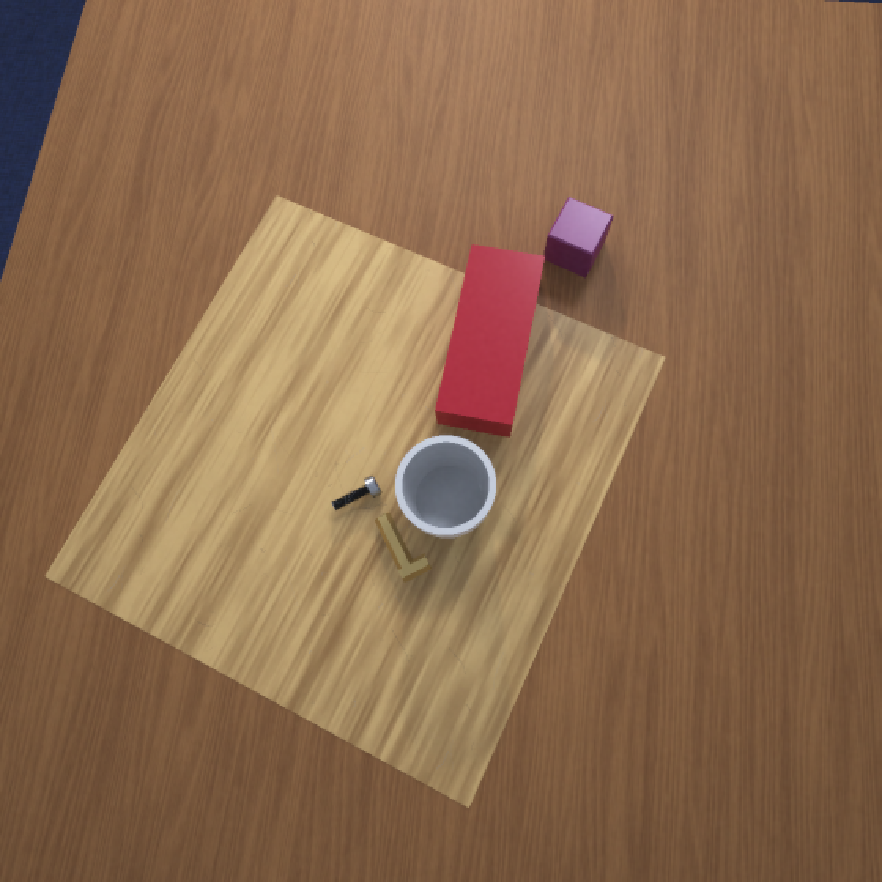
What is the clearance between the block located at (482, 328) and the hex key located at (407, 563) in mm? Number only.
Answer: 56
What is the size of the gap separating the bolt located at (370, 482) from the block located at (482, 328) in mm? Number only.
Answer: 45
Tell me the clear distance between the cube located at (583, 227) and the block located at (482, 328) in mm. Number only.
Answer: 11
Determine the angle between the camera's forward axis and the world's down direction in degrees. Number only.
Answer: 15
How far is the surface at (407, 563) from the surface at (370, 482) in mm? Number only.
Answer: 46
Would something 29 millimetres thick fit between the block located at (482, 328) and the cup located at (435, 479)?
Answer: no
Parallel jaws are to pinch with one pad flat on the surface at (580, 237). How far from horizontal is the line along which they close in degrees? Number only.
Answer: 89
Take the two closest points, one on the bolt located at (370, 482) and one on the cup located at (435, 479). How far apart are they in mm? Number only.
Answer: 14
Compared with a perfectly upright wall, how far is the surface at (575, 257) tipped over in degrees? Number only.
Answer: 1
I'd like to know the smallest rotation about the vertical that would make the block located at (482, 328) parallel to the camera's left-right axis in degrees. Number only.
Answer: 78
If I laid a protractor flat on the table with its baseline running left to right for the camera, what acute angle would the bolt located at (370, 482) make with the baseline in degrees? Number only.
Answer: 27
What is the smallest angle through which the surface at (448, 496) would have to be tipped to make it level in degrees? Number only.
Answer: 0
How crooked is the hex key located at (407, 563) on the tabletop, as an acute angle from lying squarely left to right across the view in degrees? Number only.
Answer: 63
